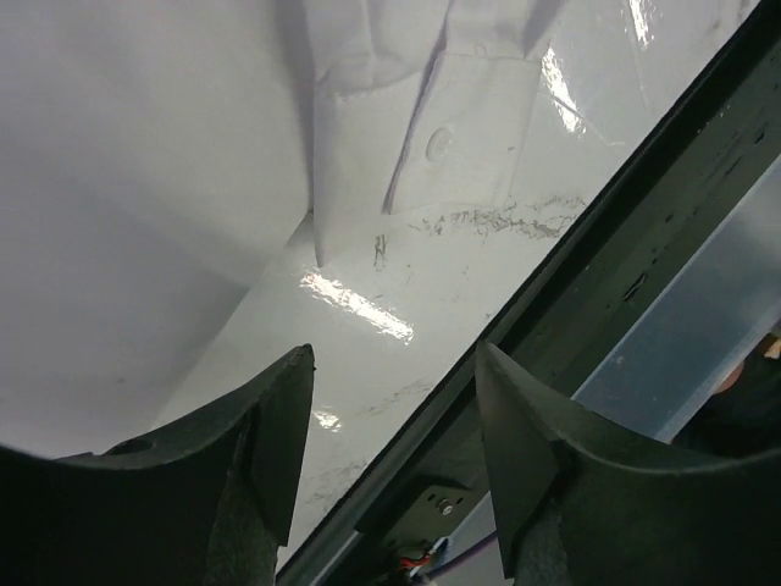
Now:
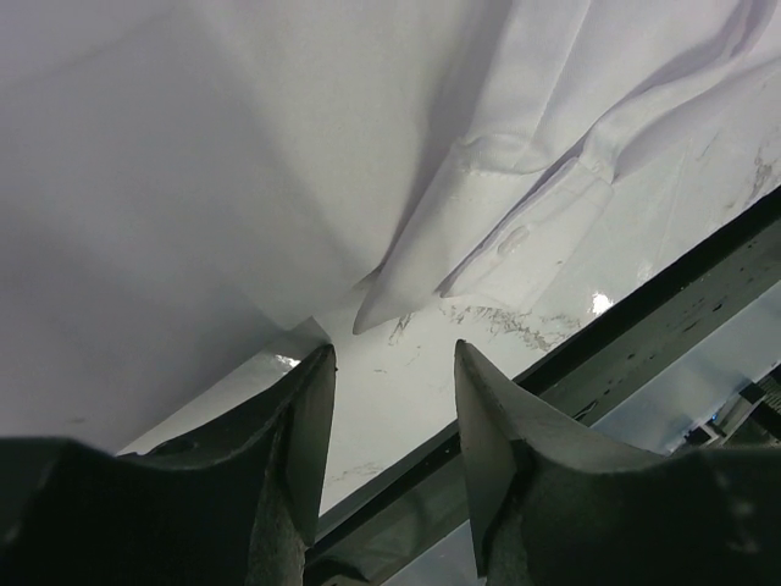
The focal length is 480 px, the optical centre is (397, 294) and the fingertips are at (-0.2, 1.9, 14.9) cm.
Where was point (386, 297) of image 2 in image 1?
[332, 230]
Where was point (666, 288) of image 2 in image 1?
[677, 138]
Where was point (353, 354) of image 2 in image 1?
[343, 287]
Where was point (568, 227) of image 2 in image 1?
[498, 113]
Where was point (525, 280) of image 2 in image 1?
[482, 175]
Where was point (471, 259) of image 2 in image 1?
[398, 174]
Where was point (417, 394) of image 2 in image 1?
[433, 309]
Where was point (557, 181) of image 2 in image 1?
[436, 78]
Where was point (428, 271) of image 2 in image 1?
[363, 197]
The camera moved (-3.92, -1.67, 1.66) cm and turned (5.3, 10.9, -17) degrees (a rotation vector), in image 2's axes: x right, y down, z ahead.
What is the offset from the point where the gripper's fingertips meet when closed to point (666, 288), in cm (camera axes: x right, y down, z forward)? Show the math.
Match in image 1: (677, 138)
Lens distortion: small
Corrected for the turn = (677, 138) rotated by (-5.3, -10.9, 17) degrees = (586, 263)
Disparity in x = 586 − 666 = -80 px
Pixels from centre = 586 − 397 = 189 px
Depth = (focal length × move right − pixels from centre × move ahead) / disparity = (480 × (-3.92) − 189 × 1.66) / (-80) = (-1881.6 − 313.74) / (-80) = -2195.34 / (-80) = 27.4 cm
Right of the camera ≈ 15.6 cm
Down from the camera ≈ -0.3 cm
Offset = (right, down, depth) − fingertips = (15.6, -0.3, 27.4) − (-0.2, 1.9, 14.9) = (15.8, -2.2, 12.5) cm
Is that point where the fingertips would close? no
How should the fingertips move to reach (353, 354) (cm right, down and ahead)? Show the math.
Match in image 1: (343, 287)
Lens distortion: small
Corrected for the turn = (343, 287) rotated by (-5.3, -10.9, 17) degrees = (246, 302)
Disparity in x = 246 − 353 = -107 px
Pixels from centre = 246 − 397 = -151 px
Depth = (focal length × move right − pixels from centre × move ahead) / disparity = (480 × (-3.92) − (-151) × 1.66) / (-107) = (-1881.6 − (-250.66)) / (-107) = -1630.94 / (-107) = 15.2 cm
Right of the camera = (x − centre x) × depth / focal length = (353 − 397) × 15.2 / 480 = -1.4 cm
Down from the camera = (y − centre y) × depth / focal length = (354 − 294) × 15.2 / 480 = 1.9 cm
Offset = (right, down, depth) − fingertips = (-1.4, 1.9, 15.2) − (-0.2, 1.9, 14.9) = (-1.2, 0.0, 0.3) cm
Is that point where the fingertips would close? yes
